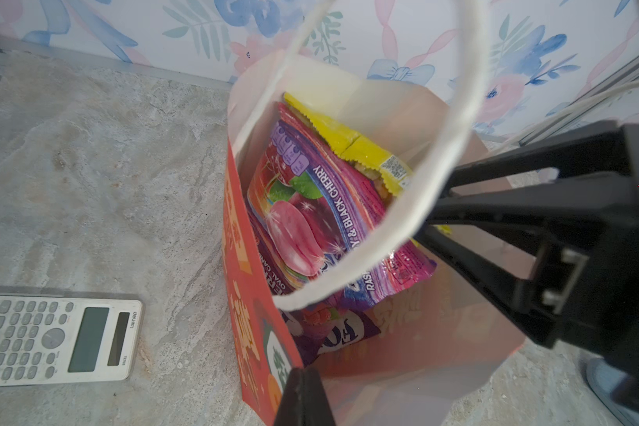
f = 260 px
How far do the fingertips need to slide left or right to match up with the calculator seen at (9, 339)? Measure in inches.

11.3 left

Along the approach direction, how far must the gripper still advance to reach the calculator seen at (9, 339)? Measure in inches.

5.0

